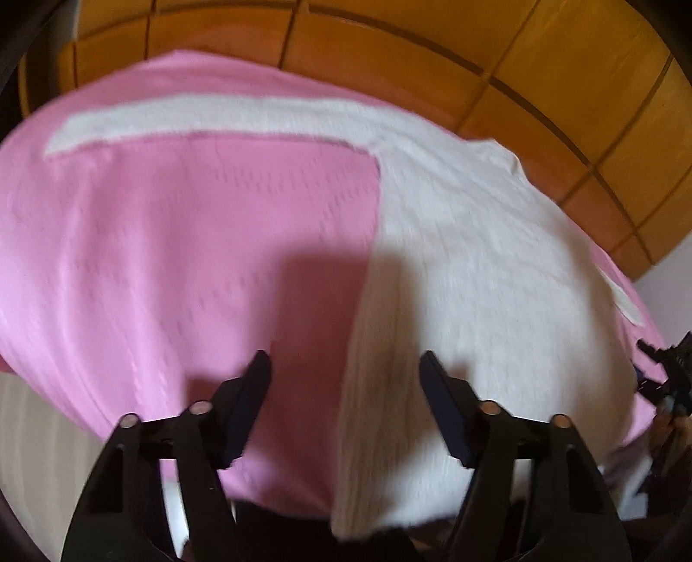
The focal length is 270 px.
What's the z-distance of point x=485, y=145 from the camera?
Point x=485, y=145 sits about 33.7 cm away.
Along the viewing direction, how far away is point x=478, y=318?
About 16.2 cm.
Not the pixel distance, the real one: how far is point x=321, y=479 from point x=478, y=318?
Approximately 13.7 cm.
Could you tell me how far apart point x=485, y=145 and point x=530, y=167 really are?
Best guess: 24.5 cm.
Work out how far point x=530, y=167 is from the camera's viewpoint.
Point x=530, y=167 sits about 46.0 cm away.
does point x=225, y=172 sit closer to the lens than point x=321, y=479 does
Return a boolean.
false
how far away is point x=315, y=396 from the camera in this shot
11.2 cm from the camera.
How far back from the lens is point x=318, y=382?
Somewhere near 11.5 cm.
